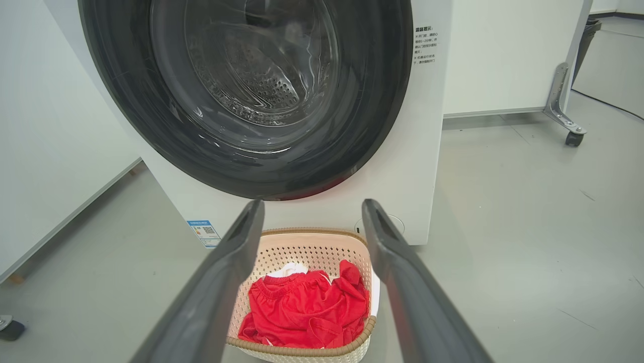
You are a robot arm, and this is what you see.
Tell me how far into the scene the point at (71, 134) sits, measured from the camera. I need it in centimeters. The point at (71, 134) sits about 81.5 centimeters away.
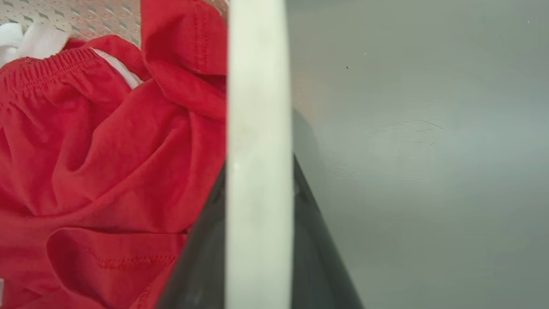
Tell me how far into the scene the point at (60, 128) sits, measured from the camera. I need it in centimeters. The point at (60, 128) sits about 16.7 centimeters away.
